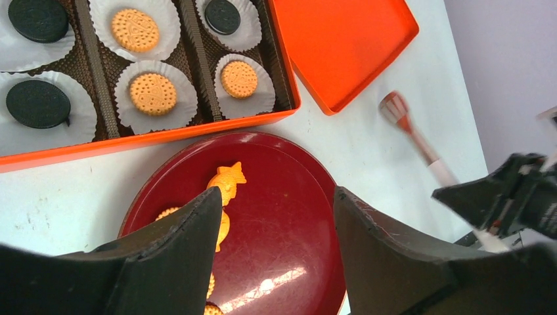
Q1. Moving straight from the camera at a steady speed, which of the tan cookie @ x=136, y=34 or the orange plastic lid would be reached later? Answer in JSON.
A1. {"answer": "the orange plastic lid"}

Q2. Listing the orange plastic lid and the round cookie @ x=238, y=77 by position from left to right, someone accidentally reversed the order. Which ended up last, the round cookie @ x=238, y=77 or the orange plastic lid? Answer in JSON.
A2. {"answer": "the round cookie"}

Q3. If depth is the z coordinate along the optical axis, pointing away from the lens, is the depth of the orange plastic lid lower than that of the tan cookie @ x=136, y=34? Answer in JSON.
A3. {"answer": "no"}

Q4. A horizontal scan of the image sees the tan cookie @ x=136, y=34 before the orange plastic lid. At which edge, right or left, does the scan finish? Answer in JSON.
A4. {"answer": "right"}

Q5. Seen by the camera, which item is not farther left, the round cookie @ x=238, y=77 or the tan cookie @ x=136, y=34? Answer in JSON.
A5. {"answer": "the round cookie"}

